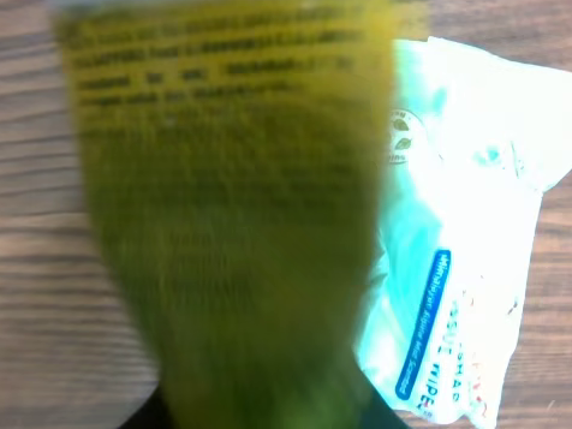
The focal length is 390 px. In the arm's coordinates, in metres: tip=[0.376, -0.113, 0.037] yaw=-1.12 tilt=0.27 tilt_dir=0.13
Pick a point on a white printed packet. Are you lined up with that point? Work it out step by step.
White printed packet: pixel (499, 118)
Going straight down, the gripper lands at: (244, 286)
Offset right in the image ≈ 0.085 m
Offset up in the image ≈ 0.059 m
Image right, in the arm's axes = (cos(yaw), sin(yaw)) = (cos(-1.12), sin(-1.12)) = (0.436, -0.900)
Image up, in the arm's axes = (-sin(yaw), cos(yaw)) = (0.900, 0.436)
Move = offset right * image right + offset up * image up = 0.085 * (0.436, -0.900) + 0.059 * (0.900, 0.436) = (0.090, -0.051) m
Goal = tip + move = (0.376, -0.113) + (0.090, -0.051) = (0.466, -0.164) m
Length of the move = sqrt(0.090^2 + (-0.051)^2) = 0.103 m
Lined up (within 0.02 m)? 0.103 >= 0.02, so no
